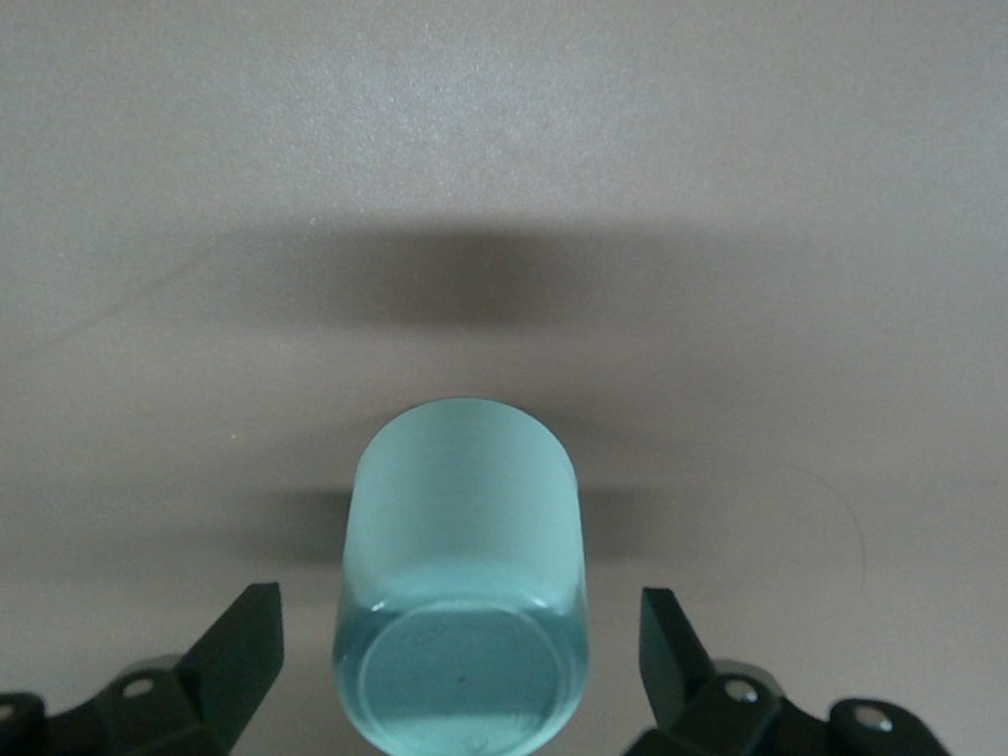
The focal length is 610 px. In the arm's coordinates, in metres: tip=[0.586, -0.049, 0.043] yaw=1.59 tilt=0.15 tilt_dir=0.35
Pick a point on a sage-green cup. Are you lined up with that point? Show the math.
Sage-green cup: pixel (460, 581)
Where the gripper would land: (467, 602)
Offset right in the picture ≈ -0.001 m
Offset up in the picture ≈ 0.026 m
Picture right, in the arm's axes = (cos(yaw), sin(yaw)) = (cos(1.59), sin(1.59)) = (-0.019, 1.000)
Picture up, in the arm's axes = (-sin(yaw), cos(yaw)) = (-1.000, -0.019)
Move = offset right × picture right + offset up × picture up = -0.001 × (-0.019, 1.000) + 0.026 × (-1.000, -0.019) = (-0.026, -0.001) m
New position = tip + move = (0.586, -0.049) + (-0.026, -0.001) = (0.560, -0.050) m
Length of the move = √((-0.026)² + (-0.001)²) = 0.026 m
Lined up (within 0.02 m)? 0.026 ≥ 0.02, so no
